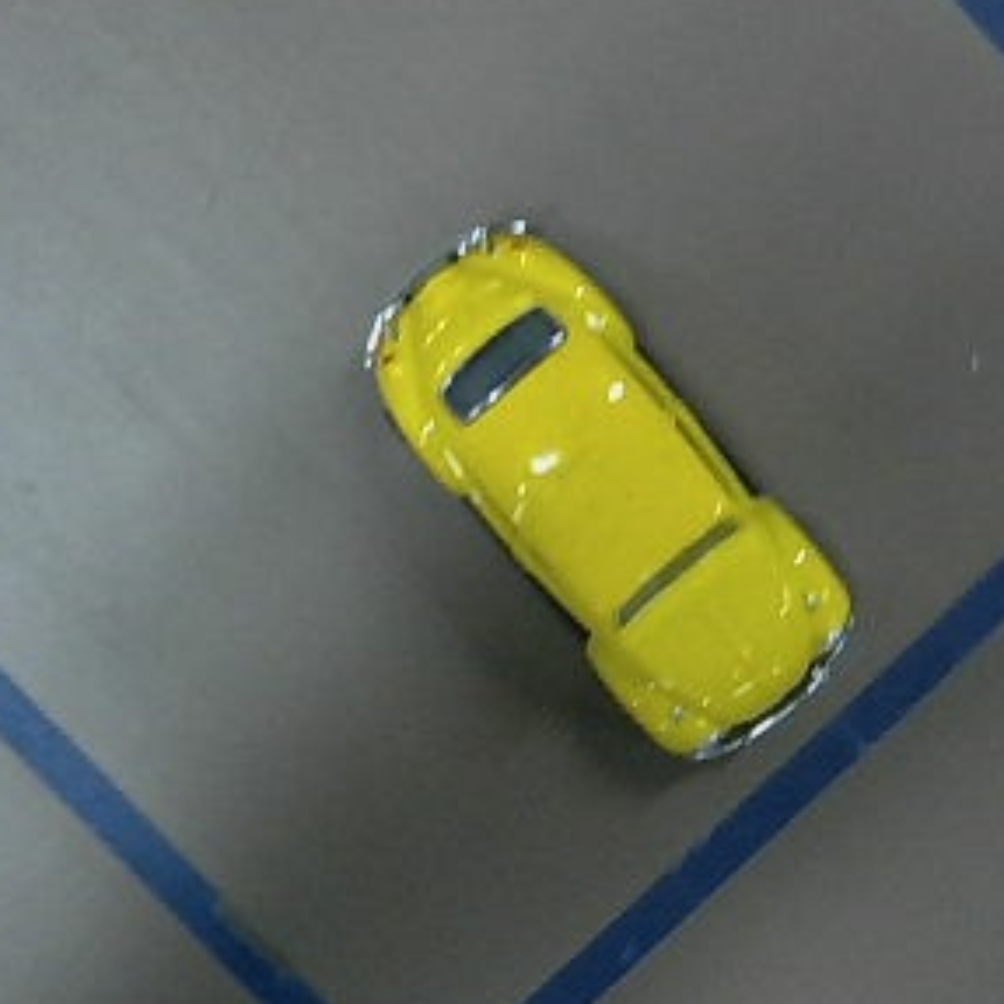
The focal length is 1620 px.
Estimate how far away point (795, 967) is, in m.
0.345
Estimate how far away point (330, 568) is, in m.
0.335
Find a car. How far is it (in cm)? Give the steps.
Position in the image: (613, 498)
Endpoints: (428, 276), (789, 709)
Span in pixels = sqrt((789 - 428)**2 + (709 - 276)**2) = 564 px
True span ~ 11.2 cm
Depth = focal length * true span / span in pixels = 1620 * 11.2 / 564 = 32.2 cm
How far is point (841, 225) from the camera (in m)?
0.330
